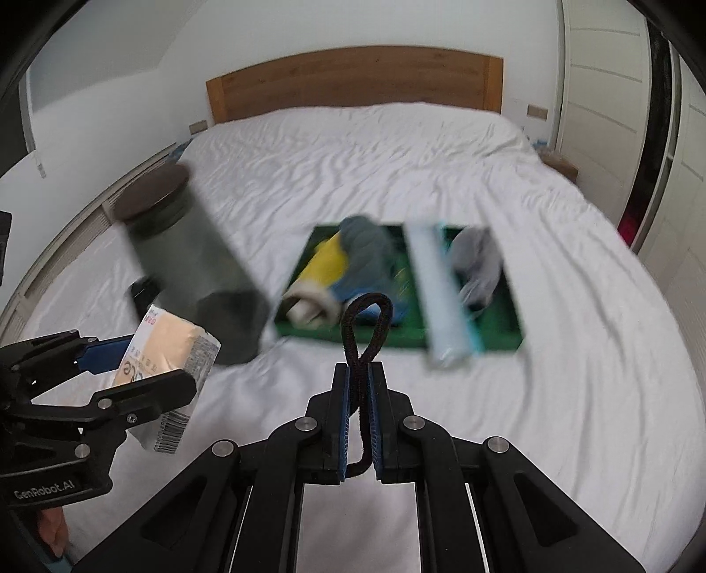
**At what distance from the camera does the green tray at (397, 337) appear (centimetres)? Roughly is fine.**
27 cm

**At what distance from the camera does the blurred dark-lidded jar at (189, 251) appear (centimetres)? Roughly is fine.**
20 cm

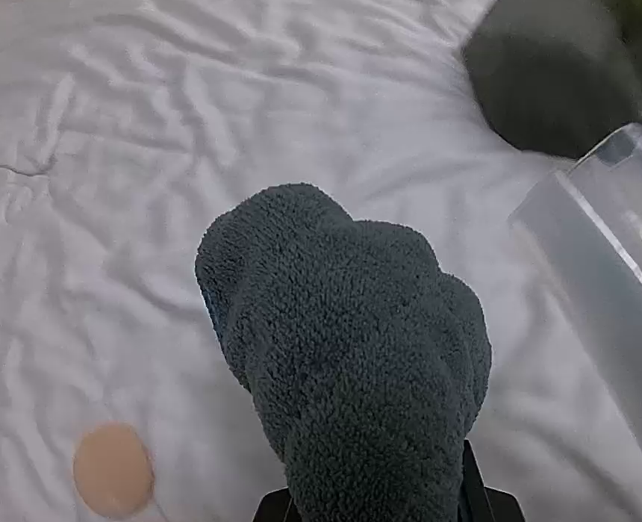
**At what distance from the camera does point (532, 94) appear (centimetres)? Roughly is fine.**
23 cm

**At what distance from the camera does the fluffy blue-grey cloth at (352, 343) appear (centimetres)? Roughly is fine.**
8 cm

